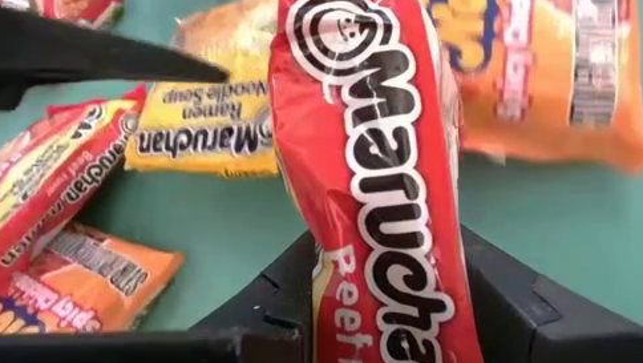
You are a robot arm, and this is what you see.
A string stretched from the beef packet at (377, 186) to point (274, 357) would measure 2.8 centimetres.
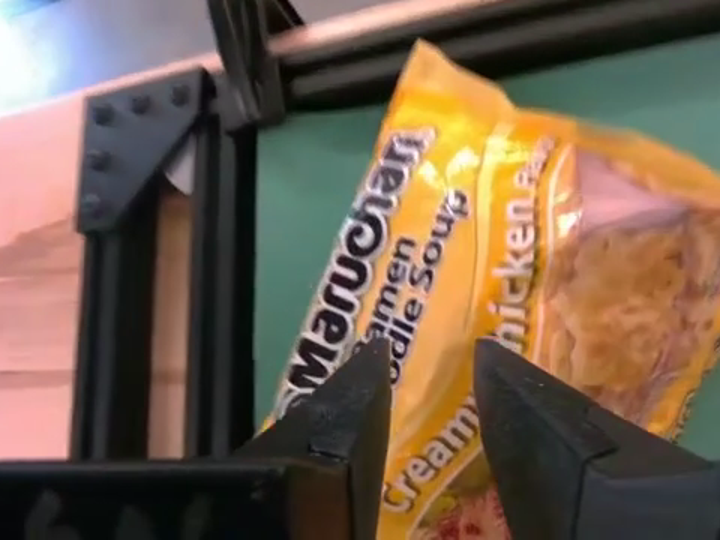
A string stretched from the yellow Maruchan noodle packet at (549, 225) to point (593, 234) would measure 1.0 centimetres.
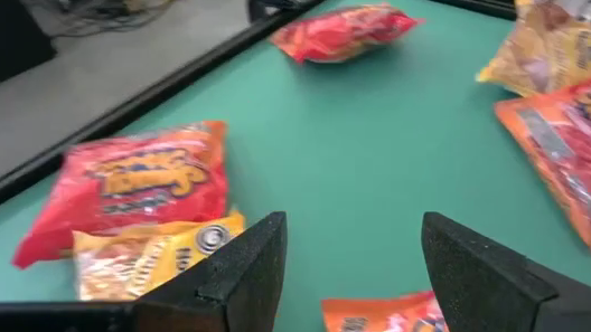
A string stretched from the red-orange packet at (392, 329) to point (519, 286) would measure 14.6 centimetres.
